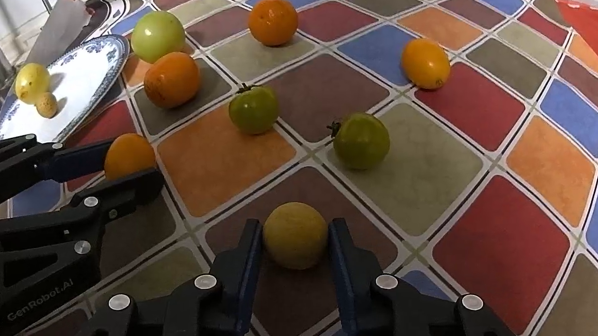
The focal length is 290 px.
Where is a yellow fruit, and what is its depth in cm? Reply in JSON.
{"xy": [294, 235], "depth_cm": 10.7}
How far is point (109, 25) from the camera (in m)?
0.348
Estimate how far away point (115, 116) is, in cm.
20.6
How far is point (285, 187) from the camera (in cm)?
15.0
